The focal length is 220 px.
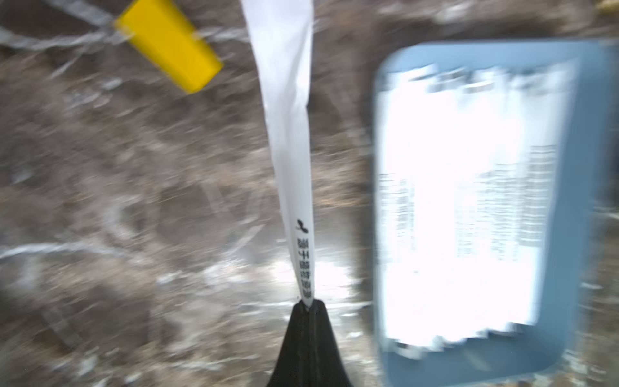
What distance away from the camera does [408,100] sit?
7.31 inches

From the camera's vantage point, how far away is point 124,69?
172mm

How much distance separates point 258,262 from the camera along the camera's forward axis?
0.20 meters

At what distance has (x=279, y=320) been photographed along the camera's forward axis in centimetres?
21.6

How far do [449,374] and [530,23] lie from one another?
0.31 metres

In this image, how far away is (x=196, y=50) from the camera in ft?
0.53

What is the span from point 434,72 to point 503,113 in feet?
0.26

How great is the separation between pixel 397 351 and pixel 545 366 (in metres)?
0.14

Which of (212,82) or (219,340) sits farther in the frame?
(219,340)

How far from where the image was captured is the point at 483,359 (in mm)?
213

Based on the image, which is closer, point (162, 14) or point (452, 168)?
point (162, 14)

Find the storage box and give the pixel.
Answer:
(569, 234)

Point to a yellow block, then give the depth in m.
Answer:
[167, 44], 0.151 m

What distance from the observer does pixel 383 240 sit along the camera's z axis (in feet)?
0.66

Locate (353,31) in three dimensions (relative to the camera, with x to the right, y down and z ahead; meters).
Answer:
(0.042, -0.124, 0.183)

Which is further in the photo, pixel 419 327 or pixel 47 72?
pixel 419 327

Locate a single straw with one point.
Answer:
(288,134)

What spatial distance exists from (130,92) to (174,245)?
0.12m

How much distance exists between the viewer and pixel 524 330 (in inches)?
9.05

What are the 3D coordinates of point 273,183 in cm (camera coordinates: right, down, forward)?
(-2.7, -0.4, 19.6)
